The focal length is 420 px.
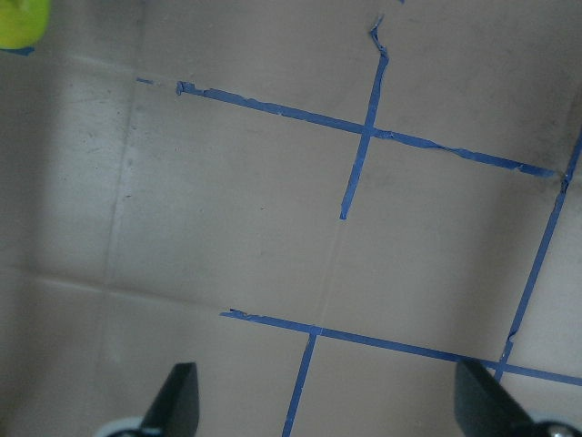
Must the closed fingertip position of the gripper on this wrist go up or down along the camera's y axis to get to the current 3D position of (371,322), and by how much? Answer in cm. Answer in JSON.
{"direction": "down", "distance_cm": 6.7}

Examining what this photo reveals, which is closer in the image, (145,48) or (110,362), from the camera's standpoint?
(145,48)

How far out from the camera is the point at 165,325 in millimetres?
493

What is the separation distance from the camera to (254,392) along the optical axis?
51.3 centimetres

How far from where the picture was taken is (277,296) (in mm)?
490

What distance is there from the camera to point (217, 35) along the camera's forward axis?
1.424ft

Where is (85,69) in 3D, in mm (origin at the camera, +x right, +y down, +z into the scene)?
(-220, -152, 436)

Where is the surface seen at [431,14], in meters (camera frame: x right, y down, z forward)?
(0.141, -0.210, 0.437)

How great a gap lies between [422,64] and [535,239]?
9.49 inches

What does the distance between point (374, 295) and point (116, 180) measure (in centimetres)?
31.8

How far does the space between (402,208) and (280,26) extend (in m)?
0.234

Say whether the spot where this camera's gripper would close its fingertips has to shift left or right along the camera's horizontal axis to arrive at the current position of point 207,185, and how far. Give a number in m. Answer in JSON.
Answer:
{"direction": "left", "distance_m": 0.109}

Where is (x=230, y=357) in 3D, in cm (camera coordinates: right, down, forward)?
(-7.9, 17.0, 50.3)

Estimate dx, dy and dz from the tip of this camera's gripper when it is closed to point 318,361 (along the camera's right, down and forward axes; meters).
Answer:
(0.016, 0.117, 0.348)

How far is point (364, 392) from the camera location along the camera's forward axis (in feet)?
1.699

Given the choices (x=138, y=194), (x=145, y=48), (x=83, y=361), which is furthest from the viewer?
(x=83, y=361)

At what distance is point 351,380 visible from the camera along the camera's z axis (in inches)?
20.23

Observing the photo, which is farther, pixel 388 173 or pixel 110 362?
pixel 110 362

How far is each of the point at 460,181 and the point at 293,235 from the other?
0.197m

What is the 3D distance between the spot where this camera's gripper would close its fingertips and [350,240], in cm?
32.6

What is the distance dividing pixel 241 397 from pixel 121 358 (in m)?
0.151

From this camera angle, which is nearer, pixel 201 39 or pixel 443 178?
pixel 201 39

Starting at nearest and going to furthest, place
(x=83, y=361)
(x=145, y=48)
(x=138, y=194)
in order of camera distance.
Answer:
(x=145, y=48) → (x=138, y=194) → (x=83, y=361)

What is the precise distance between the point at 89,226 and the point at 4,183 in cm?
10.1

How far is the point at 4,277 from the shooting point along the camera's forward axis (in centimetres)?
47.6

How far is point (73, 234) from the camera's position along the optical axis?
18.46 inches

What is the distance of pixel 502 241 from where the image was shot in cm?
48.7
